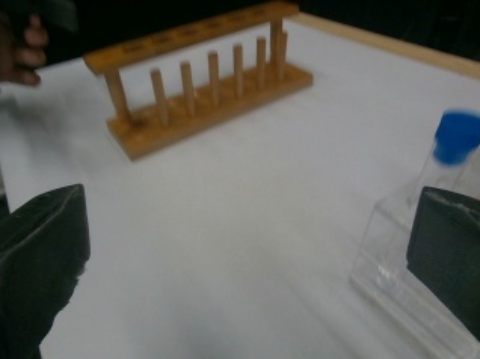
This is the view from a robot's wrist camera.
Input: Check the length of the cap at (464,124). I need it in m.
Output: 0.023 meters
Input: How far does the cap at (464,124) lie from the point of view of this shot, in m?
Output: 0.127 meters
